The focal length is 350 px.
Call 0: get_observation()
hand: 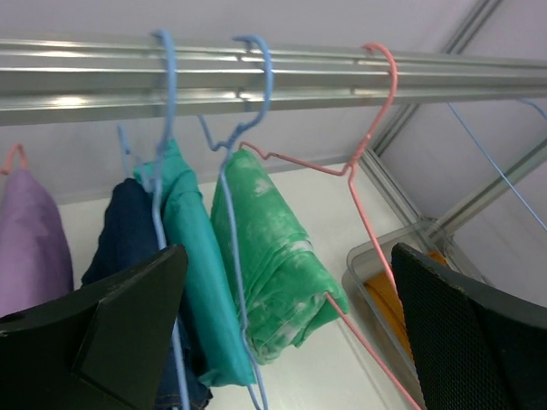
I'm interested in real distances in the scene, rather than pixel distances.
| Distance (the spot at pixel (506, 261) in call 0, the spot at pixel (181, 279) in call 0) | 82 cm |
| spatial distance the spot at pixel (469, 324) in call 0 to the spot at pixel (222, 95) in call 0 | 16 cm |
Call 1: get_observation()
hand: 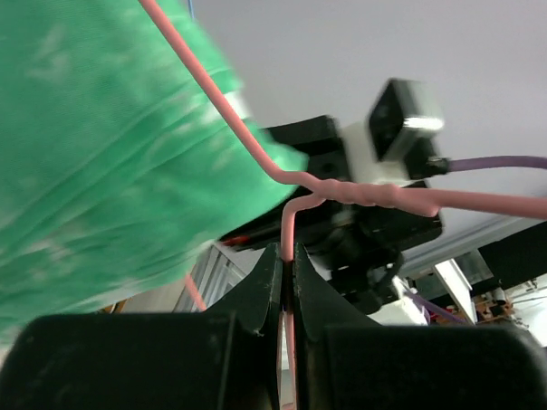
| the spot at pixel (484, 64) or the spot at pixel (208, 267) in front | the spot at pixel (484, 64) |
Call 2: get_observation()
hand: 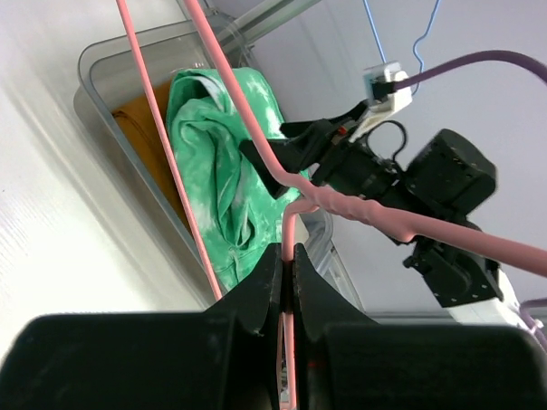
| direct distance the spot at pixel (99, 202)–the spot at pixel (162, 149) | 10 cm |
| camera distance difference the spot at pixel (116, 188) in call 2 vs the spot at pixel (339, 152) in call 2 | 11 cm |
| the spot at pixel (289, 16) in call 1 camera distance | 51 cm |
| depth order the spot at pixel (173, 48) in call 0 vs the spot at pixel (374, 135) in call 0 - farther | the spot at pixel (374, 135) in call 0 |
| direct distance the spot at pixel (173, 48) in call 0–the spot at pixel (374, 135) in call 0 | 91 cm |
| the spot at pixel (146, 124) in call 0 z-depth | 62 cm |
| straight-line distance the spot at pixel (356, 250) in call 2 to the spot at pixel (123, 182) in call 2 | 54 cm |
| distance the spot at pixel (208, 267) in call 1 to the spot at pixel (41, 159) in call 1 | 65 cm |
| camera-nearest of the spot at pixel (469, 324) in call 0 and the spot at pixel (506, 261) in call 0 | the spot at pixel (469, 324) in call 0 |
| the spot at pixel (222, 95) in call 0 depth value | 20 cm |
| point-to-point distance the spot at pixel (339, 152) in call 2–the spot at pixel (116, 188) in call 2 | 28 cm |
